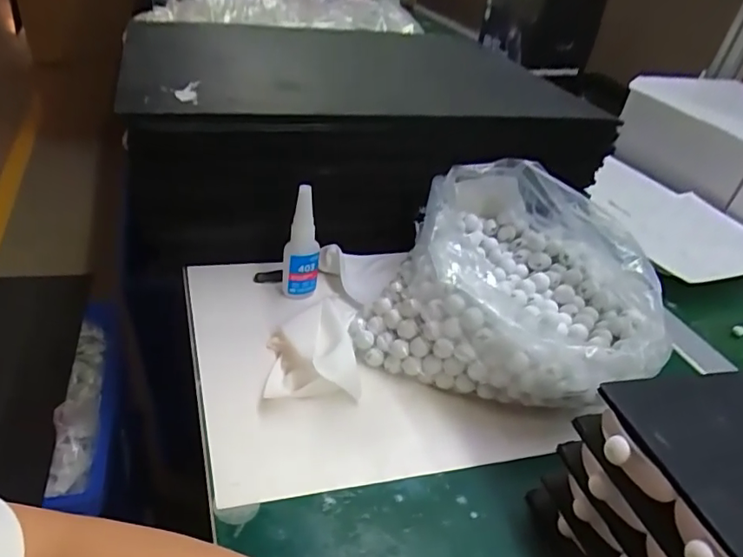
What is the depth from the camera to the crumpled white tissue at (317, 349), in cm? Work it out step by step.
Edges: (323, 299), (323, 395)
Physical size parallel to the image plane ≈ 7.9 cm
Size in pixels = 395 − 299 = 96 px
Focal length ≈ 530 px
Depth = focal length × physical size / size in pixels = 530 × 7.9 / 96 = 43.6 cm
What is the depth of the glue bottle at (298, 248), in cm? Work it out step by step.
Edges: (305, 183), (298, 298)
Physical size parallel to the image plane ≈ 10.5 cm
Size in pixels = √((305 − 298)² + (298 − 183)²) = 115 px
Depth = focal length × physical size / size in pixels = 530 × 10.5 / 115 = 48.4 cm
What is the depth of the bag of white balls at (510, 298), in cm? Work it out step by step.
Edges: (349, 324), (665, 324)
Physical size parallel to the image plane ≈ 27.6 cm
Size in pixels = 665 − 349 = 316 px
Depth = focal length × physical size / size in pixels = 530 × 27.6 / 316 = 46.3 cm
